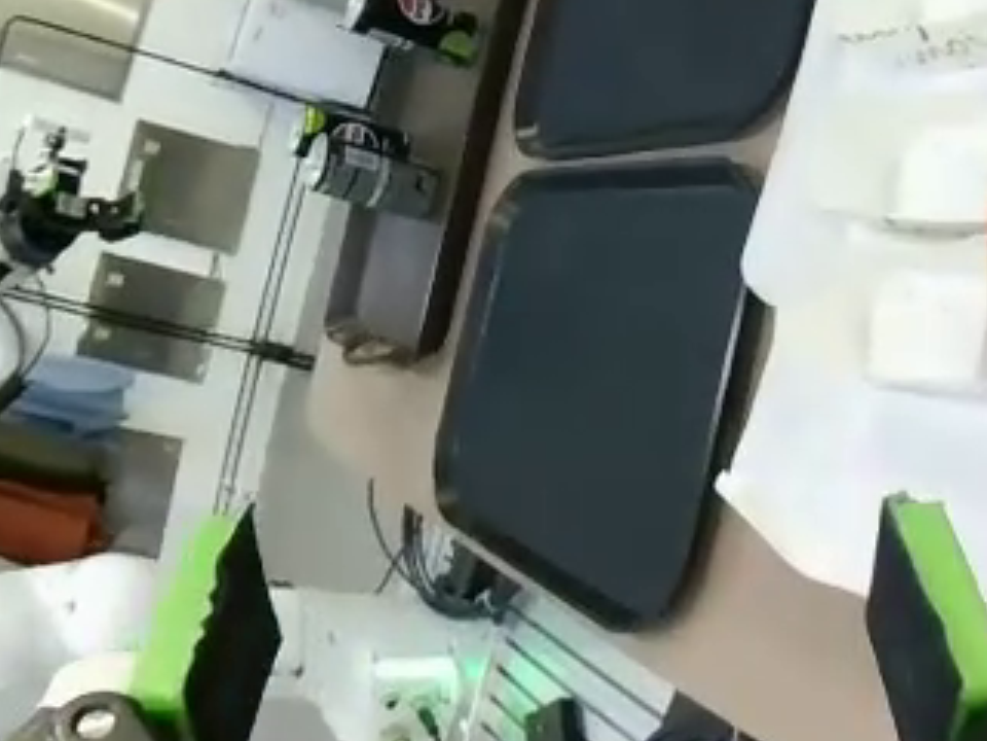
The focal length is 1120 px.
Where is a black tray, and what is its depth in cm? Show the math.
Position in the image: (606, 344)
Opposite edges: (550, 587), (650, 163)
Size in pixels = √((650 - 550)² + (587 - 163)²) = 436 px
Physical size ≈ 25.5 cm
Distance from the camera = focal length · physical size / size in pixels = 1120 · 25.5 / 436 = 65.5 cm
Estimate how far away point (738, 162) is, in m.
0.582
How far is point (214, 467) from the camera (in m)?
3.993
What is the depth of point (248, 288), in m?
4.071
